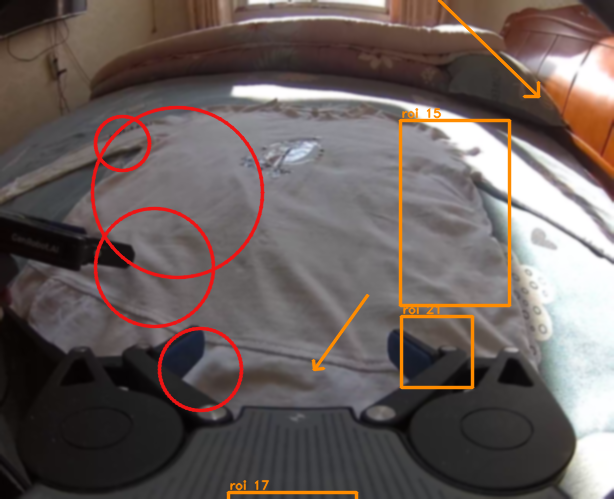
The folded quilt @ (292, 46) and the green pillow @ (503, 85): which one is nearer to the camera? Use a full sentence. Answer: Of the folded quilt @ (292, 46) and the green pillow @ (503, 85), the one in front from the camera's view is the green pillow.
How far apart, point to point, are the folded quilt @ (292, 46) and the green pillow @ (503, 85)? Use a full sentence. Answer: Between the folded quilt @ (292, 46) and the green pillow @ (503, 85), the distance is 716 mm.
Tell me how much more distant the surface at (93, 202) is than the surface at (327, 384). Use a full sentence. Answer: The difference in camera distance, the surface at (93, 202) minus the surface at (327, 384), is 128 mm.
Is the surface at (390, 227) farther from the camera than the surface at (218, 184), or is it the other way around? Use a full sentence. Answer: In terms of distance to the camera, between the surface at (390, 227) and the surface at (218, 184) the larger belongs to the surface at (218, 184).
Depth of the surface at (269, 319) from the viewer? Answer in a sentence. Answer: The distance from the camera to the surface at (269, 319) comes out to 179 mm.
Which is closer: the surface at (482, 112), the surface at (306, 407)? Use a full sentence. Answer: In the depth comparison of the surface at (482, 112) and the surface at (306, 407), the closer one is the surface at (306, 407).
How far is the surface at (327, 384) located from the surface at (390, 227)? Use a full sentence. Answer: The straight-line distance between the surface at (327, 384) and the surface at (390, 227) is 149 mm.
